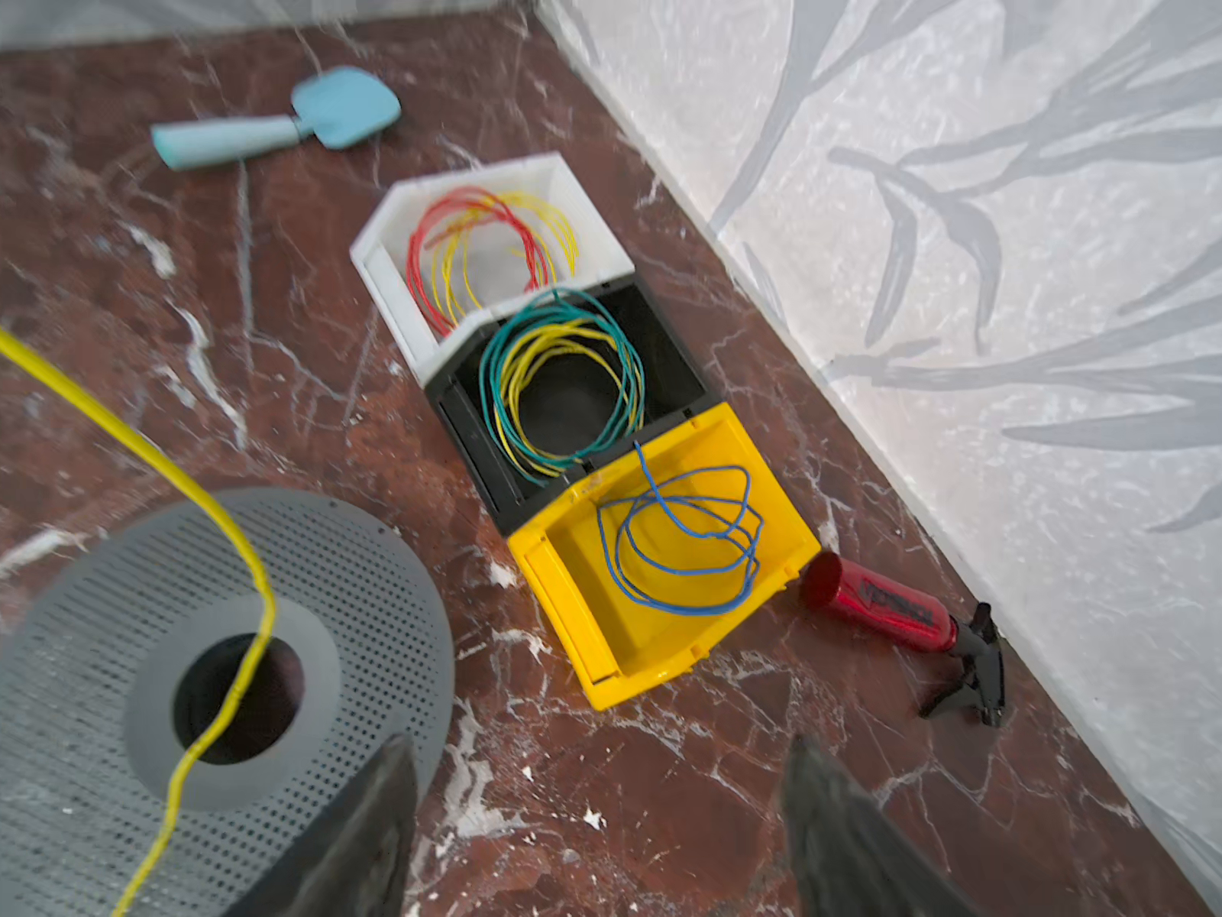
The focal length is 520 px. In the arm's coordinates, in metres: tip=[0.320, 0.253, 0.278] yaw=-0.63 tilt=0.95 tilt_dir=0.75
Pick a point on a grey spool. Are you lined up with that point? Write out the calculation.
Grey spool: at (70, 753)
Spot straight below the gripper: (477, 740)
Offset right in the image ≈ -0.179 m
Offset up in the image ≈ -0.003 m
Image right, in the arm's axes = (cos(yaw), sin(yaw)) = (cos(-0.63), sin(-0.63)) = (0.808, -0.589)
Image up, in the arm's axes = (-sin(yaw), cos(yaw)) = (0.589, 0.808)
Move = offset right × image right + offset up × image up = -0.179 × (0.808, -0.589) + (-0.003) × (0.589, 0.808) = (-0.146, 0.103) m
Target = tip + move = (0.320, 0.253) + (-0.146, 0.103) = (0.174, 0.356) m
Length of the move = √((-0.146)² + 0.103²) = 0.179 m
Lined up (within 0.02 m)? 0.179 ≥ 0.02, so no
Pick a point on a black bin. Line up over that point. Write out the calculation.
Black bin: at (569, 399)
Spot straight below the gripper: (477, 740)
Offset right in the image ≈ 0.053 m
Offset up in the image ≈ 0.240 m
Image right, in the arm's axes = (cos(yaw), sin(yaw)) = (cos(-0.63), sin(-0.63)) = (0.808, -0.589)
Image up, in the arm's axes = (-sin(yaw), cos(yaw)) = (0.589, 0.808)
Move = offset right × image right + offset up × image up = 0.053 × (0.808, -0.589) + 0.240 × (0.589, 0.808) = (0.184, 0.163) m
Target = tip + move = (0.320, 0.253) + (0.184, 0.163) = (0.504, 0.416) m
Length of the move = √(0.184² + 0.163²) = 0.246 m
Lined up before the move (within 0.02 m)? 0.246 ≥ 0.02, so no
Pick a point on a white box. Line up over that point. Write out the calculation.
White box: at (538, 176)
Spot straight below the gripper: (477, 740)
Offset right in the image ≈ 0.007 m
Offset up in the image ≈ 0.390 m
Image right, in the arm's axes = (cos(yaw), sin(yaw)) = (cos(-0.63), sin(-0.63)) = (0.808, -0.589)
Image up, in the arm's axes = (-sin(yaw), cos(yaw)) = (0.589, 0.808)
Move = offset right × image right + offset up × image up = 0.007 × (0.808, -0.589) + 0.390 × (0.589, 0.808) = (0.235, 0.311) m
Target = tip + move = (0.320, 0.253) + (0.235, 0.311) = (0.555, 0.564) m
Length of the move = √(0.235² + 0.311²) = 0.390 m
Lined up before the move (within 0.02 m)? 0.390 ≥ 0.02, so no
